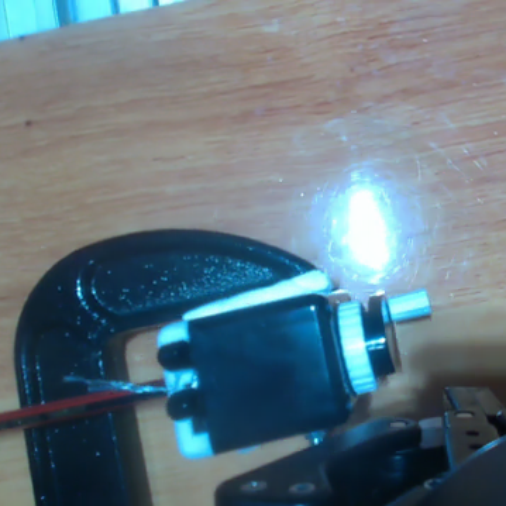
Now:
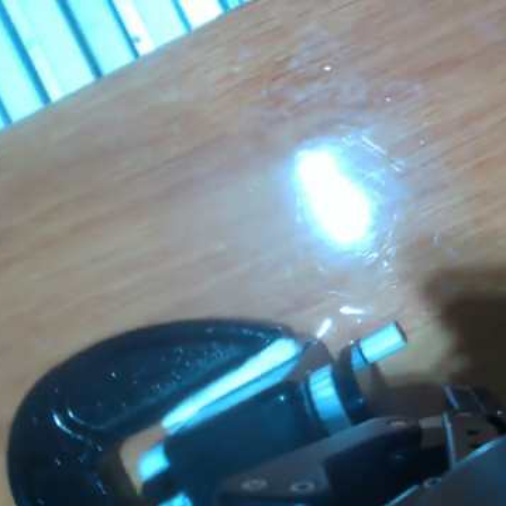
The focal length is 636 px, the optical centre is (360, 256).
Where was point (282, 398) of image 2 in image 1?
[312, 308]
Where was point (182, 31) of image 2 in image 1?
out of view
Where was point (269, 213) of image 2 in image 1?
[333, 160]
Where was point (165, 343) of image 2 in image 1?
[203, 249]
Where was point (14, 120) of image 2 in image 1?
[122, 11]
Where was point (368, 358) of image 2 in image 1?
[392, 315]
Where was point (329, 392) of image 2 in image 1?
[355, 321]
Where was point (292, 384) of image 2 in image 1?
[323, 299]
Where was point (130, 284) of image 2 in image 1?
[184, 190]
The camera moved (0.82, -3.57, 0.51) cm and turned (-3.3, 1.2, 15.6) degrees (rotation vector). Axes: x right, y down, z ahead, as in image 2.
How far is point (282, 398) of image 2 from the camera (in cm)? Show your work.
Same point in image 1: (312, 308)
Lens distortion: small
With the camera's turn undone = (312, 308) rotated by (3.3, -1.2, -15.6) degrees = (310, 285)
Parallax in y = 285 - 398 = -113 px
Pixels from centre = 285 - 256 = 29 px
Depth = (focal length · move down - pixels from centre · move ahead) / parallax = (636 · (-3.57) - 29 · 0.51) / (-113) = (-2270.52 - 14.79) / (-113) = -2285.31 / (-113) = 20.2 cm
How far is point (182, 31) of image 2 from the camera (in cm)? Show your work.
Same point in image 1: out of view, so can't triangulate
Depth ≈ 28.5 cm
